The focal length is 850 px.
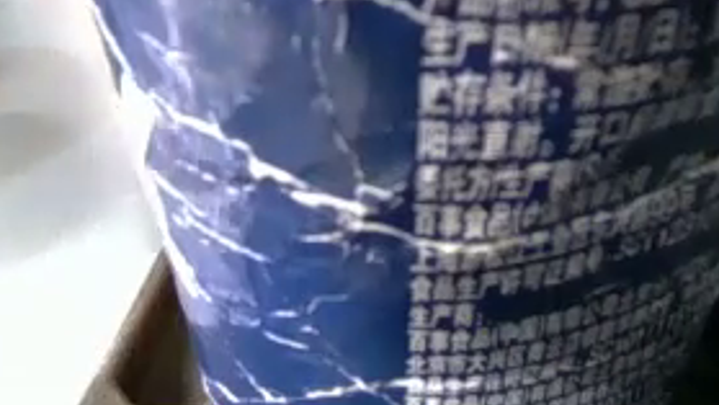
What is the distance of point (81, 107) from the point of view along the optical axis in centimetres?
28.3

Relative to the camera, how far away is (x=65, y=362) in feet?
0.704

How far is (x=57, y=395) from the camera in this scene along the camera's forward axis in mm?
212

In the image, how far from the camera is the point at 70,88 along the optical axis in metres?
0.290
